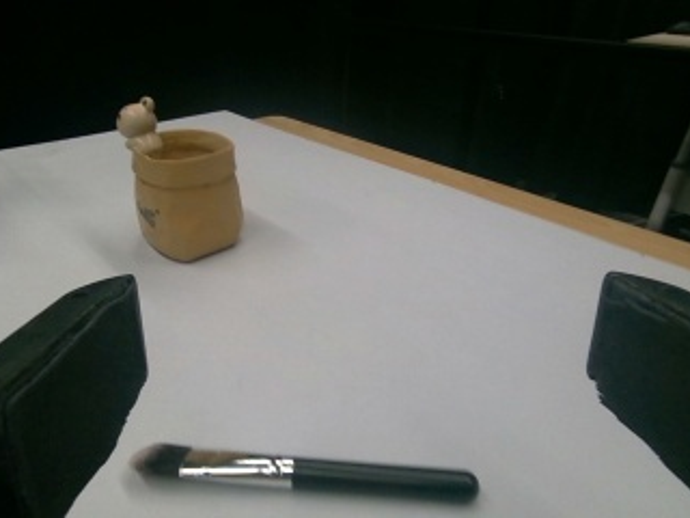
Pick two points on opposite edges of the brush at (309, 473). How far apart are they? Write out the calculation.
Real size ≈ 14.2 cm
Edges: (134, 459), (478, 488)
Size in the image = √((478 − 134)² + (488 − 459)²) = 345 px
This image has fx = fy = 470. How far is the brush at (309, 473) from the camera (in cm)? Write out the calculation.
Distance = focal length × real size ÷ size in the image = 470 × 14.2 ÷ 345 = 19.3 cm
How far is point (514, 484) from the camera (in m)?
0.197
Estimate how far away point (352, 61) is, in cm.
154.3
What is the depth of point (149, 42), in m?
0.962
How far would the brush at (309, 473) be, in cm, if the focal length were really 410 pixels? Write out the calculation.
Distance = focal length × real size ÷ size in the image = 410 × 14.2 ÷ 345 = 16.9 cm
